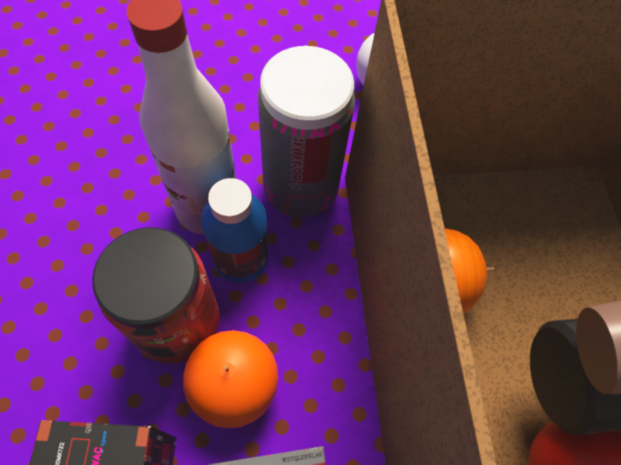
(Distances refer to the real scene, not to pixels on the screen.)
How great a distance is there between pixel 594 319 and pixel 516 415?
6.38 inches

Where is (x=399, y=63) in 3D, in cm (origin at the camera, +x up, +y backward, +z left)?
(9.5, -30.4, -5.0)

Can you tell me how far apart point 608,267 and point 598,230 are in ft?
0.12

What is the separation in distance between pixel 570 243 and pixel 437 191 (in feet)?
0.43

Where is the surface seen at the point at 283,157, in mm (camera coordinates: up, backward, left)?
(57, -414, 20)

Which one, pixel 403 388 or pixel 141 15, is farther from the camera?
pixel 403 388

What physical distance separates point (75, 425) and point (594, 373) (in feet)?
1.02

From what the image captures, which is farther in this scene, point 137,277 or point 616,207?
point 616,207

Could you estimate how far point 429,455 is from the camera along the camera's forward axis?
0.965 feet

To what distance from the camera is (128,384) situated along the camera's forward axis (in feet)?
1.43

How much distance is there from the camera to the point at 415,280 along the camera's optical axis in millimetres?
298

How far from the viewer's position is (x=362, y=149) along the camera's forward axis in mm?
427

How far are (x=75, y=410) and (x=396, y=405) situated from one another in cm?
25.0

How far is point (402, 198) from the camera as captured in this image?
0.31 m

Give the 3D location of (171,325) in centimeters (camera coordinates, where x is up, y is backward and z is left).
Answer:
(-6.1, -35.7, 9.1)

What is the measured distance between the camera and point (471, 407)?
22.7cm

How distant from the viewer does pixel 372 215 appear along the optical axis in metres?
0.41

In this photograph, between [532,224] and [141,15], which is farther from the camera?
[532,224]

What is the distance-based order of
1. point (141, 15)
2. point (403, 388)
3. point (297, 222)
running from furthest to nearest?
point (297, 222) → point (403, 388) → point (141, 15)

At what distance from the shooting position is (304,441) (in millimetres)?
424

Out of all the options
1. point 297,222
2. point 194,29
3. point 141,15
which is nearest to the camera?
point 141,15

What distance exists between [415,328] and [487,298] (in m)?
0.20

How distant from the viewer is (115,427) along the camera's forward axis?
1.103 feet
